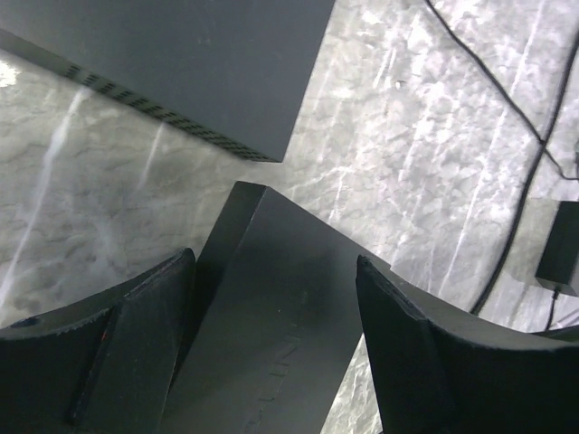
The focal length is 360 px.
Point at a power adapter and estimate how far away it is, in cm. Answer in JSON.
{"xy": [557, 270], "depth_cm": 41.8}
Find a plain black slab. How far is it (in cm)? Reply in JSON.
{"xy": [268, 361], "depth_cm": 15.5}
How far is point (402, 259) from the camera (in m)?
0.251
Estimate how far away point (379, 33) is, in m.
0.200
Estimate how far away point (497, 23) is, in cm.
27.7
